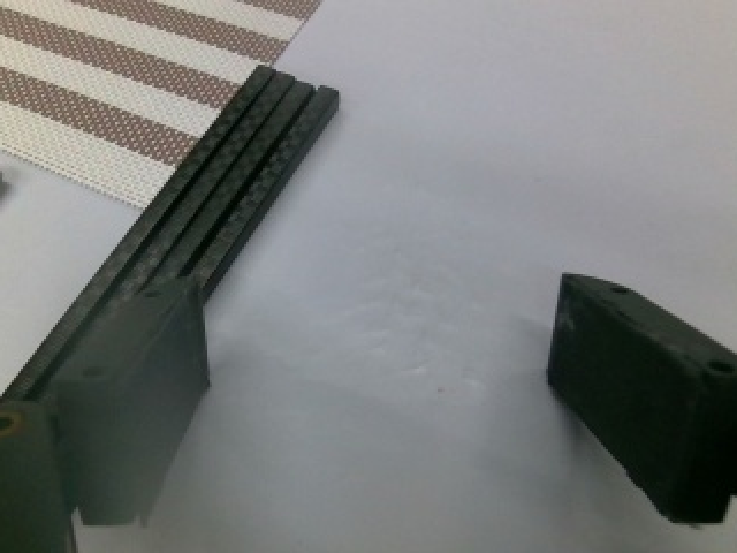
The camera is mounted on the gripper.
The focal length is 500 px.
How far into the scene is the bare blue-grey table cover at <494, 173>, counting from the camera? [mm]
around 130 millimetres
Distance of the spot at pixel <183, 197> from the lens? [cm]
around 11.8 centimetres
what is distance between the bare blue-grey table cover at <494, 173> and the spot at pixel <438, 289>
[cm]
around 3.7 centimetres
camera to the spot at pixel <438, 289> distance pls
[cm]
around 11.4 centimetres
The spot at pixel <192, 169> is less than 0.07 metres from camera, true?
no
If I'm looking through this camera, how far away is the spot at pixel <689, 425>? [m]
around 0.063 metres
